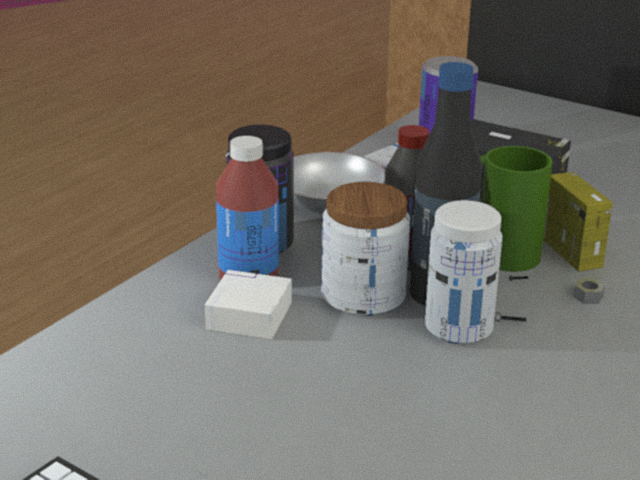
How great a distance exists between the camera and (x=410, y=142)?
1095mm

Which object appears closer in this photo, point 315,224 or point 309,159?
point 315,224

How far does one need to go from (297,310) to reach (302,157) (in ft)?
0.938

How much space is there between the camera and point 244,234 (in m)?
1.079

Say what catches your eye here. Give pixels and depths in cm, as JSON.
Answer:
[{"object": "jar", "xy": [365, 248], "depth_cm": 102.9}]

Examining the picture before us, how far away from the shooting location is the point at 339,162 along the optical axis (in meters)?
1.321

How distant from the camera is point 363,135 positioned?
11.227 feet

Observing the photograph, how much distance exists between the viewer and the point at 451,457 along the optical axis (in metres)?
0.886

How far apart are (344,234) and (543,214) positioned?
22.7cm

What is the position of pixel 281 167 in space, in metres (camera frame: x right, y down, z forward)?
(-0.038, -0.072, 1.124)

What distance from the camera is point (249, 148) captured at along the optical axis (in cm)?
105.4

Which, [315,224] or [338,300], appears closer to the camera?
[338,300]

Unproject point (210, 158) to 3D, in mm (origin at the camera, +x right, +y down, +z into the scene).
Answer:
(-314, -234, 3256)

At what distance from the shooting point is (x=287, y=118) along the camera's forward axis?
11.600ft

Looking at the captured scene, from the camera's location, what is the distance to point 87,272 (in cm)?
266.3

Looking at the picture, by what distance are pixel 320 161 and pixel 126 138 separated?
2.147m

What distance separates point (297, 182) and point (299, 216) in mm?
64

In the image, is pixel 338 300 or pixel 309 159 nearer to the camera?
pixel 338 300
